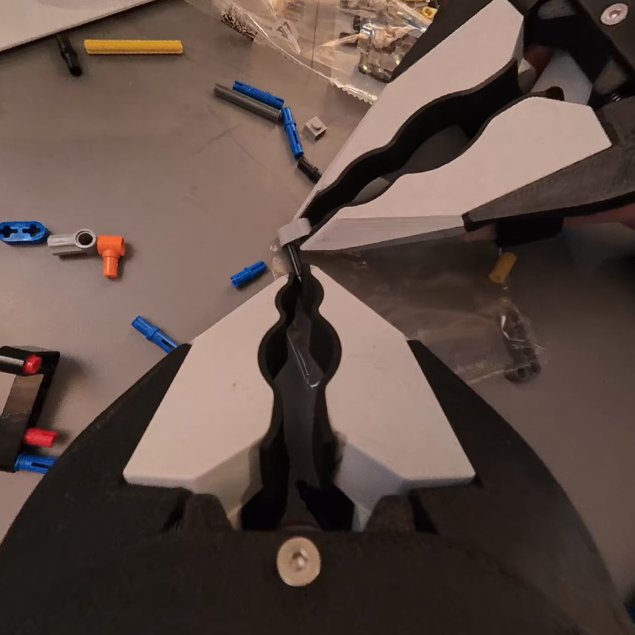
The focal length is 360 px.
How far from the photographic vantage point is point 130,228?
0.458ft

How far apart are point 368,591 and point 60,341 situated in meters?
0.128

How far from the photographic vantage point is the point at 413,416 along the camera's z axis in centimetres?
7.6

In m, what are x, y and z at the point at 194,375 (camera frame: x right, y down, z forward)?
(-0.029, 0.013, 0.083)

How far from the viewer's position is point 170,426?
72mm

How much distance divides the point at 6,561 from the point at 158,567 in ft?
0.080

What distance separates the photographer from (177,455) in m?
0.066

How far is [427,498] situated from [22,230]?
0.499 feet

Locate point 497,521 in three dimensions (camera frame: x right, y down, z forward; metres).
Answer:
(0.028, 0.032, 0.059)

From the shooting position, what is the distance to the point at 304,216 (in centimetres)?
15.1

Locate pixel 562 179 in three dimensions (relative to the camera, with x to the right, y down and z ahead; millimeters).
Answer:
(69, -40, 106)

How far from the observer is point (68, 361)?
0.125 metres

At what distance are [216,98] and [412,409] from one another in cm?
16.2

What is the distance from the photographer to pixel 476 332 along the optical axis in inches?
7.09

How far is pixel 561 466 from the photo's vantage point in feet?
0.590

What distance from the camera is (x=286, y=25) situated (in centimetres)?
18.1
